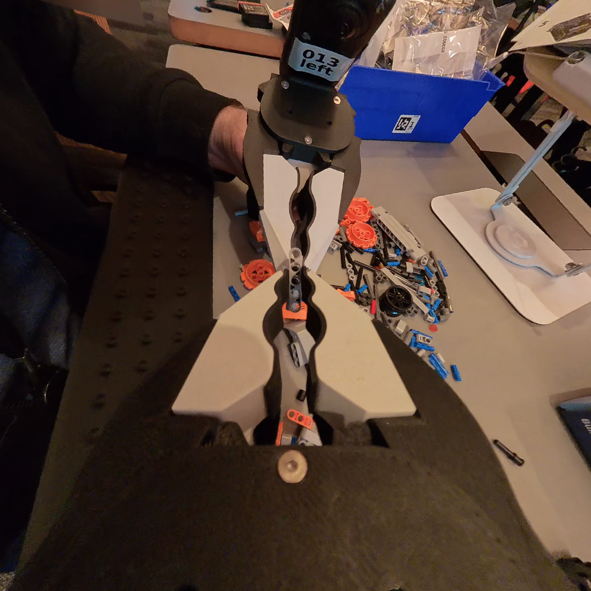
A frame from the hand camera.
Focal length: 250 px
- distance from the point at x=307, y=413 to the point at x=157, y=229?
(A) 57 cm (B) 23 cm (C) 36 cm
- B
- Camera-to-point at x=87, y=398 range?
(A) 17 cm (B) 38 cm
- A
- I'm wondering how far the point at x=542, y=442 is from the point at x=87, y=398.
(A) 39 cm (B) 77 cm (C) 10 cm (D) 20 cm
- A
